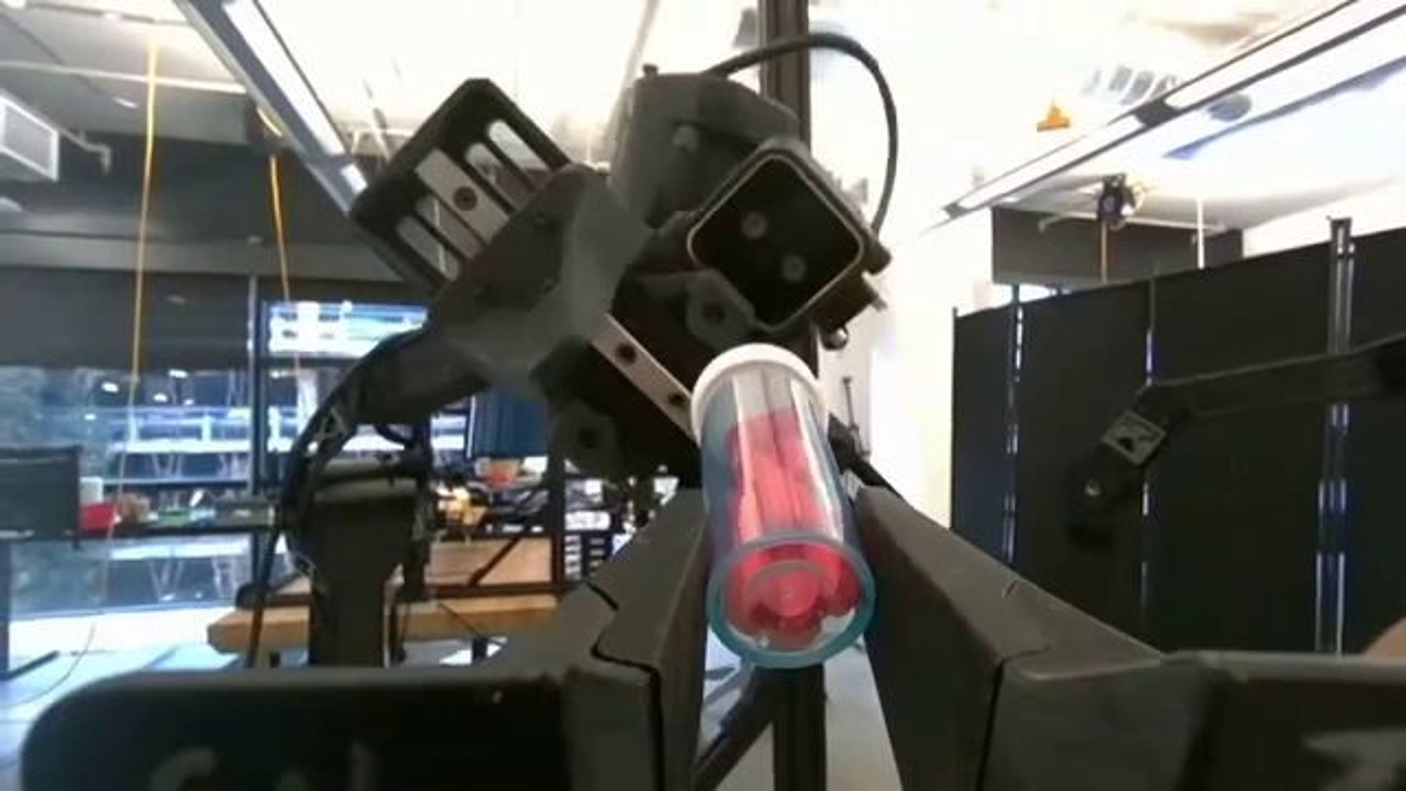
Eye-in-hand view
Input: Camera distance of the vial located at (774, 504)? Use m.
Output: 0.096
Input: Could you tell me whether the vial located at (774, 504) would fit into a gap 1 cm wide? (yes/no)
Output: No
